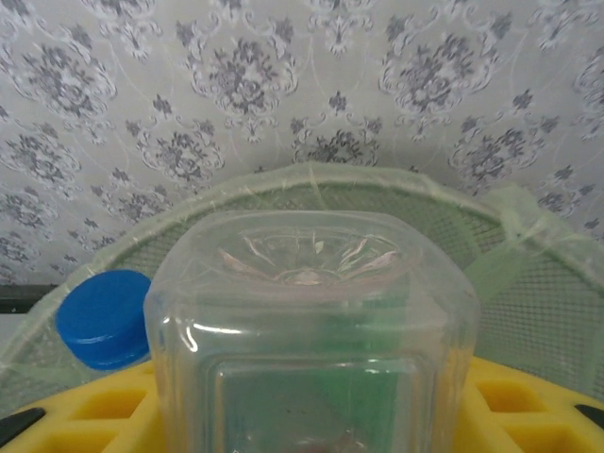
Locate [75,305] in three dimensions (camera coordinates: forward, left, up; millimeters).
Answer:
(128, 80, -27)

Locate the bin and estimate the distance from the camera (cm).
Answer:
[528,235], 15.1 cm

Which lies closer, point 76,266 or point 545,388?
point 545,388

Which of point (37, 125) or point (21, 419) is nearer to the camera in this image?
point (21, 419)

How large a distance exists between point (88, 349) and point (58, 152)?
0.729 ft

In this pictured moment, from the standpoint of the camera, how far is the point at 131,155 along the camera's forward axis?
0.280 metres

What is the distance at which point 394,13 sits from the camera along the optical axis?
0.192 m

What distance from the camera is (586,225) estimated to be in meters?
0.329

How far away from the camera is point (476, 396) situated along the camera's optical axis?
0.066m

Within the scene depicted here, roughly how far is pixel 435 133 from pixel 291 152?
0.102 meters

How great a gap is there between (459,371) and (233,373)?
45 millimetres

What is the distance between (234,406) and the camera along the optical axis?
0.208 ft

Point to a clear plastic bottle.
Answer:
(310, 321)

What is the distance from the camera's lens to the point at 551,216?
152mm

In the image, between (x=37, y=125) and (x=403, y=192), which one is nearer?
(x=403, y=192)

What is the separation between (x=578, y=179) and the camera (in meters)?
0.284

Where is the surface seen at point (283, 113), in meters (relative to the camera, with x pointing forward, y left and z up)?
(0.245, 0.013, 0.075)

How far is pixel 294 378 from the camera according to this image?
63 millimetres

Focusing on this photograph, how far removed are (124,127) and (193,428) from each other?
245mm
